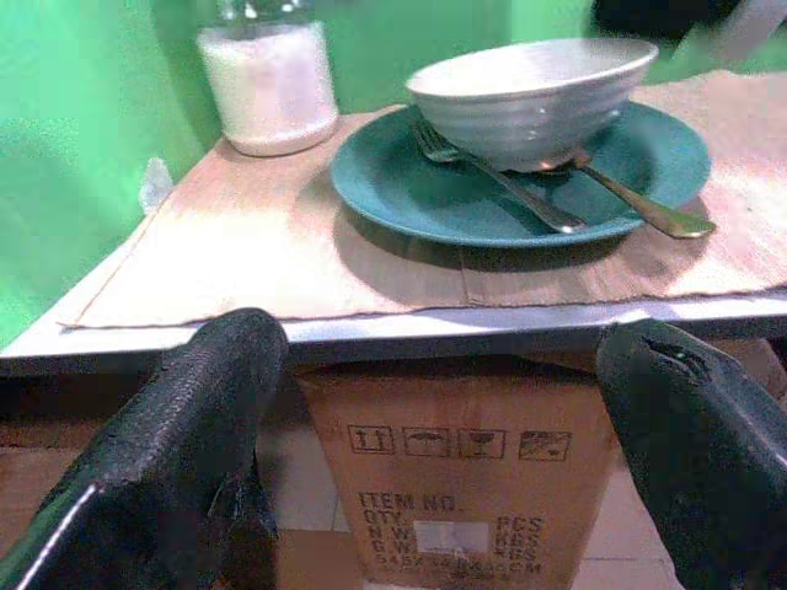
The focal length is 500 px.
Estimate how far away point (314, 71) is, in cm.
42.4
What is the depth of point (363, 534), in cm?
68.1
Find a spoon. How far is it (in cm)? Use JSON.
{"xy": [679, 224], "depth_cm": 24.5}
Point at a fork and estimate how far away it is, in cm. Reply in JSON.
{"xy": [550, 215], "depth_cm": 27.8}
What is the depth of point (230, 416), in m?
0.074
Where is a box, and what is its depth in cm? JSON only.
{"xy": [471, 464], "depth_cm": 53.1}
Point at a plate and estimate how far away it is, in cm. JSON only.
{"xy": [449, 203], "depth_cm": 32.4}
